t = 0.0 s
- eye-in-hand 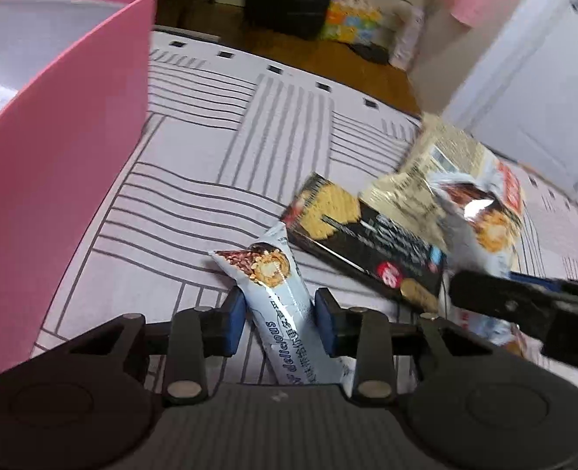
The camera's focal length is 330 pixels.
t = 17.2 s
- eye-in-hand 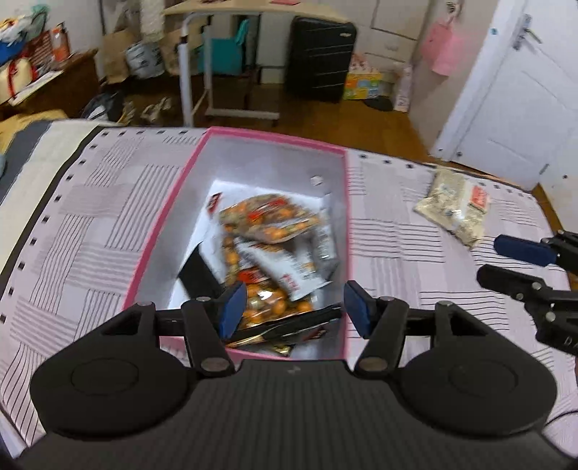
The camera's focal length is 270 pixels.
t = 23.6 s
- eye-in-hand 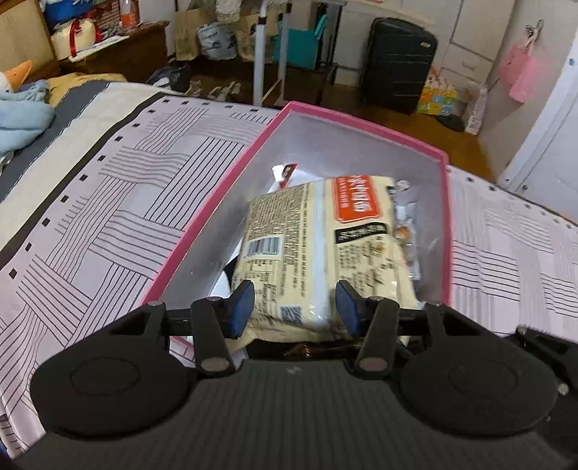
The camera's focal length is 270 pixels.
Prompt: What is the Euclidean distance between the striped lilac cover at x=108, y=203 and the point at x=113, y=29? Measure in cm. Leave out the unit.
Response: 89.4

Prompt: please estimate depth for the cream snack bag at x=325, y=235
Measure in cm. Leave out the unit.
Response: 20.1

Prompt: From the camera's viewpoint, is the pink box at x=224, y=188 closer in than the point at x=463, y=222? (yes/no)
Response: yes

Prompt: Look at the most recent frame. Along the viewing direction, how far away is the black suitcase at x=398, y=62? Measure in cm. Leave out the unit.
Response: 116.4

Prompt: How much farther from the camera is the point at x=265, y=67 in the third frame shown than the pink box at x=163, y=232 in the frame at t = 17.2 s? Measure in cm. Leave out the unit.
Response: 95.5

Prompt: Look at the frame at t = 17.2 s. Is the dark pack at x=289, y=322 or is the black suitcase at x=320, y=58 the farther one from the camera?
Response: black suitcase

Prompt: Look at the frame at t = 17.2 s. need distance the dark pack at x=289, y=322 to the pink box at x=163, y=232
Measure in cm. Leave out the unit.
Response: 16.8

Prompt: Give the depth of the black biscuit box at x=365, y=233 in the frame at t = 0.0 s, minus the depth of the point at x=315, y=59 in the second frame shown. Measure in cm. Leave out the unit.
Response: -109.7

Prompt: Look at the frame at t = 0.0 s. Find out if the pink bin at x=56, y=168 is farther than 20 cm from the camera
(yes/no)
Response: no

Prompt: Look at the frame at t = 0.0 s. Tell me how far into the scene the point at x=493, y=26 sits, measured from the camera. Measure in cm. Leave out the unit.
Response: 80.8

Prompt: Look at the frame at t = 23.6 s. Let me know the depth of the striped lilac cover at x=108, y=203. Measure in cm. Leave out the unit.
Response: 33.4

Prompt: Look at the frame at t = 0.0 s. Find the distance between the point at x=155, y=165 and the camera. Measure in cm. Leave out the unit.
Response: 20.5

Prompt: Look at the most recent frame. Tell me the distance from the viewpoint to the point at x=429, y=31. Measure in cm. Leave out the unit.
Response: 113.0

